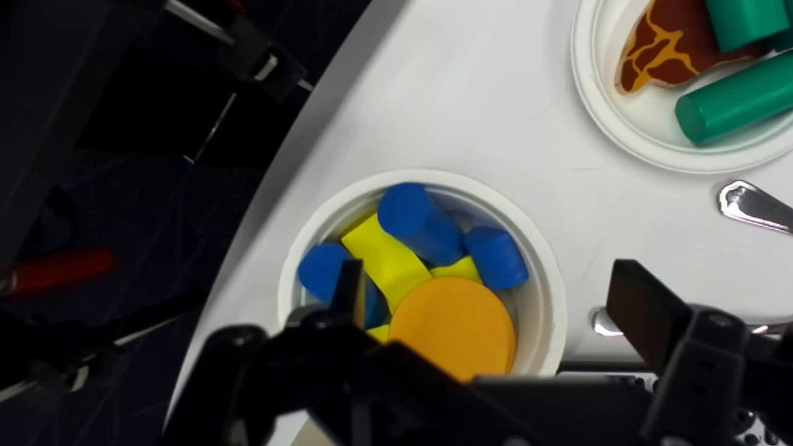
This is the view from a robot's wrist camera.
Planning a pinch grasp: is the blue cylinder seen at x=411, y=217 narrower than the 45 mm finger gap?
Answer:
Yes.
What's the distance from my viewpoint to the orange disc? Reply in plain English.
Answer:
246 mm, roughly.
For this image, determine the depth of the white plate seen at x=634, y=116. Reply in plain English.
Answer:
Depth: 275 mm.
